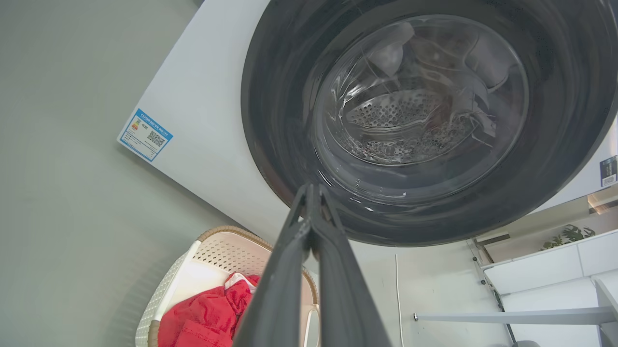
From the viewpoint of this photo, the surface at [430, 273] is 138 cm away.
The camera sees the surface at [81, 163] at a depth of 39 cm.
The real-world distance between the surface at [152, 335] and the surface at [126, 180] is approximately 29 cm.
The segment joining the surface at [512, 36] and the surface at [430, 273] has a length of 146 cm.
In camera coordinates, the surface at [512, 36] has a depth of 24 cm.
